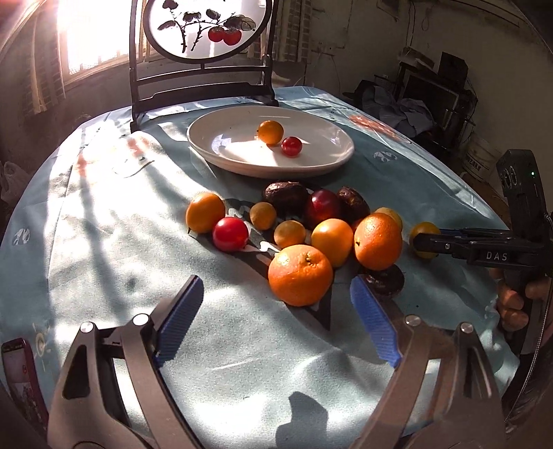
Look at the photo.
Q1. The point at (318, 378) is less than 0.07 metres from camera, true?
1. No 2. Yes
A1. 1.

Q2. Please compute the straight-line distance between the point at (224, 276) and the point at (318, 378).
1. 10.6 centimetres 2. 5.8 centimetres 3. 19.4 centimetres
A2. 1.

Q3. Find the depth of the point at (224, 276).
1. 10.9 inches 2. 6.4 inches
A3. 2.

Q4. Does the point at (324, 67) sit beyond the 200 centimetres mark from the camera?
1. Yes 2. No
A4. 2.

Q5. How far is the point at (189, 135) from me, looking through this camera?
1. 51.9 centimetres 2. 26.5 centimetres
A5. 2.

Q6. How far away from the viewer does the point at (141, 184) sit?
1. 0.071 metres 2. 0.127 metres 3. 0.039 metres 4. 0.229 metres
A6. 4.

